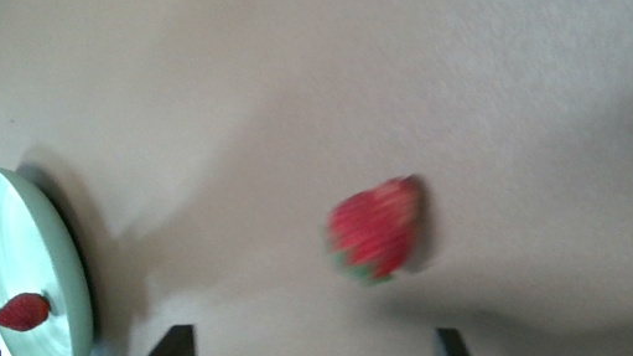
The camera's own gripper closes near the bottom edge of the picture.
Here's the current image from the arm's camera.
1. How far forward must the end effector still travel before its fingertips come level with the red strawberry at pixel column 26, row 310?
About 23 cm
2. In this wrist-cam shot, is the red strawberry at pixel column 26, row 310 on the left or the right side of the fingers?
Left
3. Robot, how far forward along the tool axis is the pale mint-green plate at pixel column 22, row 247 from your fingertips?
About 26 cm
4. Is the pale mint-green plate at pixel column 22, row 247 found on the right side of the jaws from the camera's view?
No
